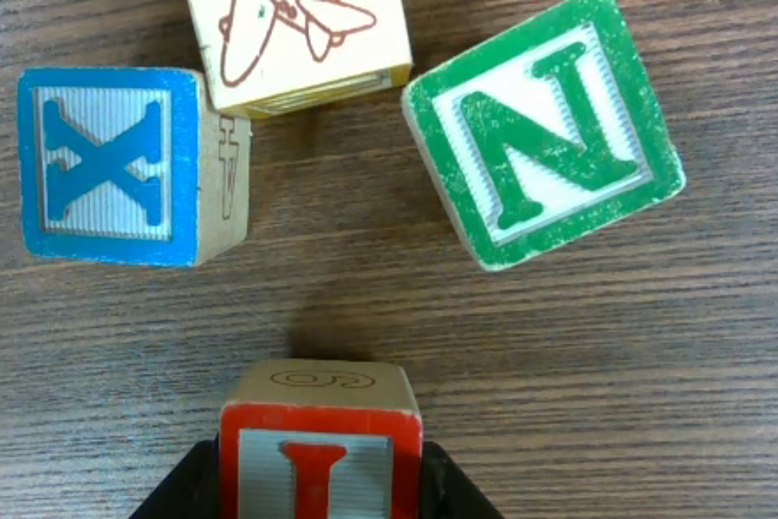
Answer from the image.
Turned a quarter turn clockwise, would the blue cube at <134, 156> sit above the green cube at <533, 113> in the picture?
yes
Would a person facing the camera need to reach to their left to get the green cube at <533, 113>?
yes
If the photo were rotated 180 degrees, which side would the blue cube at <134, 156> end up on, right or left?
right
